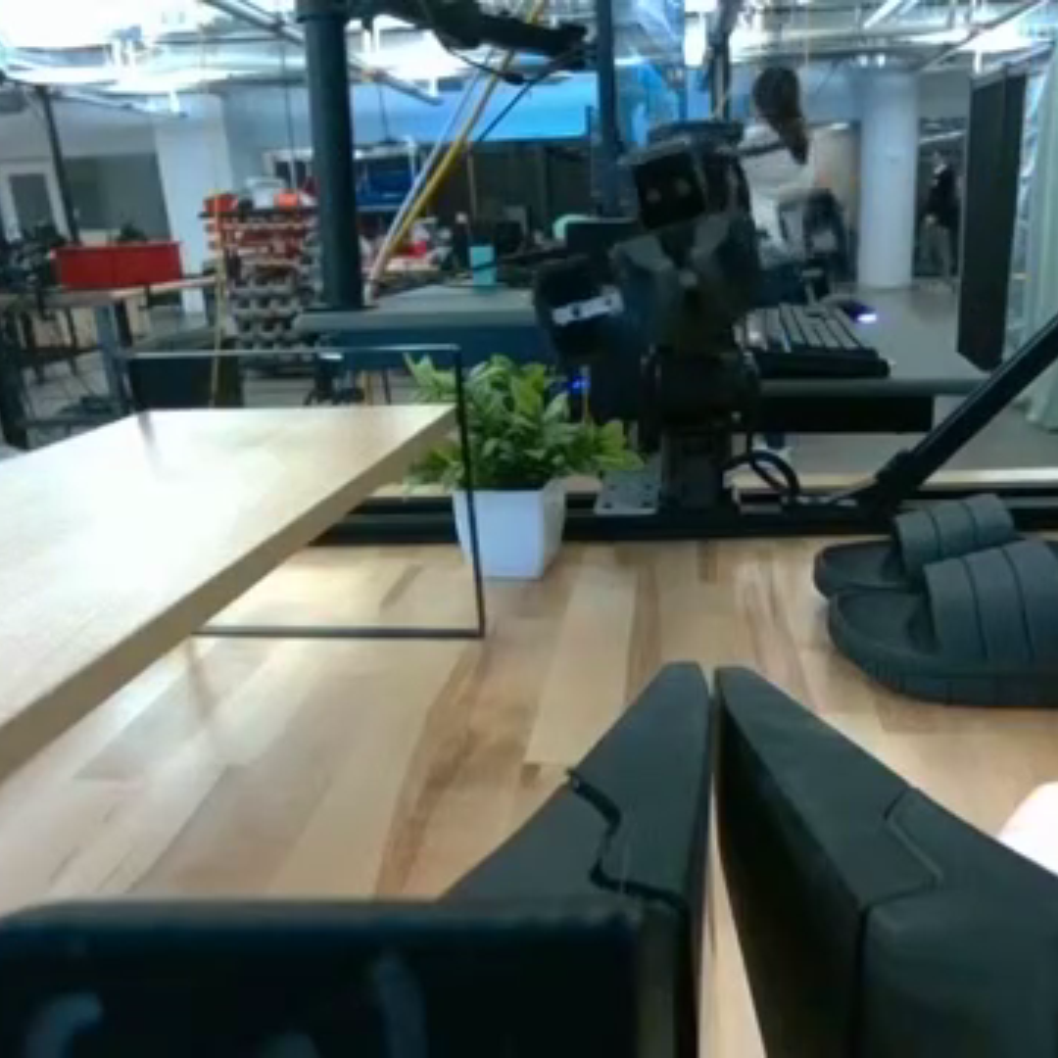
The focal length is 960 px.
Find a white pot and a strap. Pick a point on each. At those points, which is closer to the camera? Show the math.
White pot: pixel (518, 515), depth ≈ 69.5 cm
Strap: pixel (956, 527), depth ≈ 57.1 cm
Comparison: 57.1 < 69.5
Answer: strap
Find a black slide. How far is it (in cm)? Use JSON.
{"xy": [988, 642], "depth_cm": 49.3}
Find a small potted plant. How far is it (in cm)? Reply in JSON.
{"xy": [539, 445], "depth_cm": 69.5}
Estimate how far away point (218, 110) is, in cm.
399.0
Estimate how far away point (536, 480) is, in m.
0.705
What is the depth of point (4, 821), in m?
0.450
